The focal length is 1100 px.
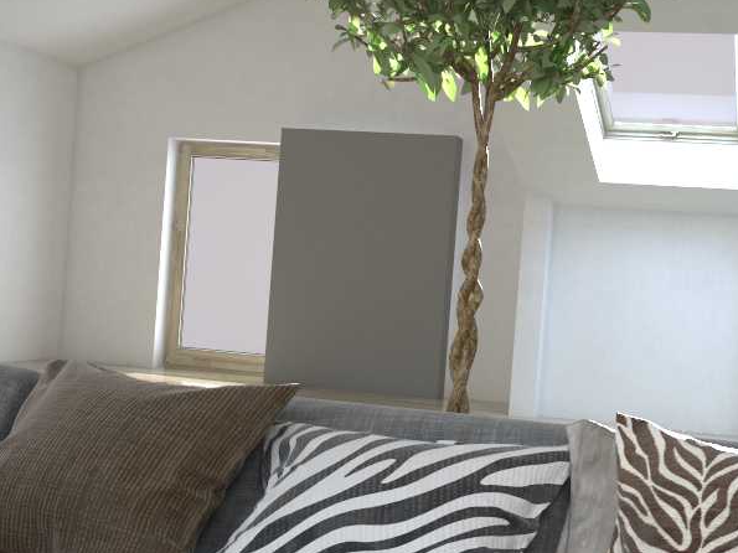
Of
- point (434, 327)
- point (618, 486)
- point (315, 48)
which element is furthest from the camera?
point (315, 48)

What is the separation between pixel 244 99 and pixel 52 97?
1.77 meters

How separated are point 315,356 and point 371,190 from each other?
153 cm

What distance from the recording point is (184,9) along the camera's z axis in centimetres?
1036

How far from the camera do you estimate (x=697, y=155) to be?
773 centimetres

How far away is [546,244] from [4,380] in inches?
254

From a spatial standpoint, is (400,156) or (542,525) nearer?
(542,525)

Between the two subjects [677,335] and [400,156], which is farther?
[400,156]

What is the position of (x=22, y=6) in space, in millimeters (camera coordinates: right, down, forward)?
(-2755, -2176, 9606)

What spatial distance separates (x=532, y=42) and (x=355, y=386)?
7230mm

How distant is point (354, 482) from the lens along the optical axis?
1.69m

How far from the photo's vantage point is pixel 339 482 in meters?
1.70

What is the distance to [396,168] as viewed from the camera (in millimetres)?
9569

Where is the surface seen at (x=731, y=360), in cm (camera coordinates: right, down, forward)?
(270, 62, 795)

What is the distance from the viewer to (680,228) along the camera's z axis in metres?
8.14

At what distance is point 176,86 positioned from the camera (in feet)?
35.2

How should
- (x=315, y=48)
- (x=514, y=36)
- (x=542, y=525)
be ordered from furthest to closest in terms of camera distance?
(x=315, y=48) → (x=514, y=36) → (x=542, y=525)

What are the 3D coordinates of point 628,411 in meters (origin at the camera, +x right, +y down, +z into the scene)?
(1.97, 1.03, 8.23)

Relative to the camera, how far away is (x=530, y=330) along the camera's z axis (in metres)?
8.37

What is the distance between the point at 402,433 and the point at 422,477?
260 millimetres

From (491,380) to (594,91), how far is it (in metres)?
3.00

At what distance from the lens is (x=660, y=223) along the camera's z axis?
8.20 meters
